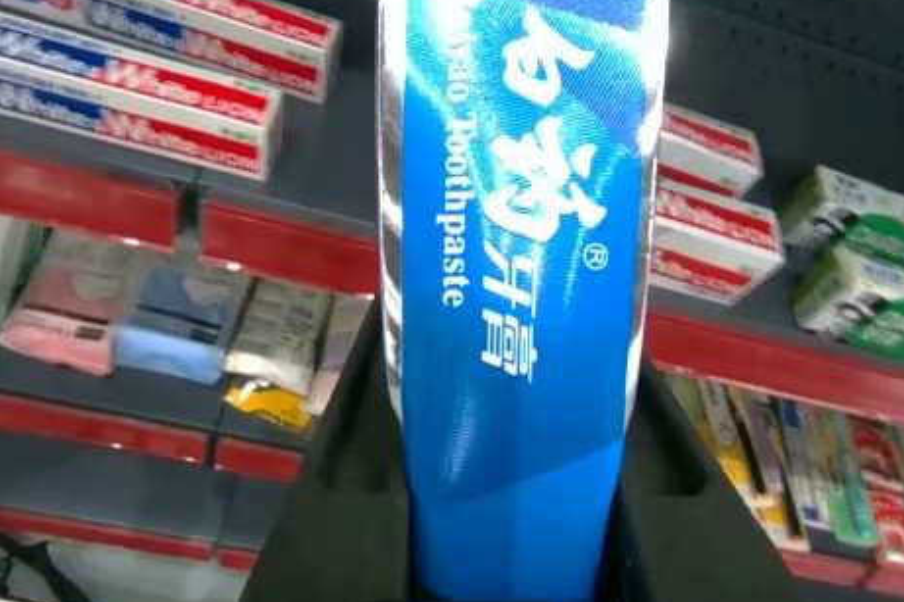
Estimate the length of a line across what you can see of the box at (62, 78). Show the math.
Real size ≈ 5.4 cm
Endpoints: (49, 126), (75, 33)
Size in the image = √((75 − 49)² + (126 − 33)²) = 97 px
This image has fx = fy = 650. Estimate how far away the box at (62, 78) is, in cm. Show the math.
Distance from the camera = focal length × real size / size in the image = 650 × 5.4 / 97 = 36.2 cm
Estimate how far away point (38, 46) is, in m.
0.35
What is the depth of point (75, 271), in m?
0.74
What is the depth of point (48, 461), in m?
1.06
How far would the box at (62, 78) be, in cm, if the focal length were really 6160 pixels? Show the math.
Distance from the camera = focal length × real size / size in the image = 6160 × 5.4 / 97 = 342.9 cm
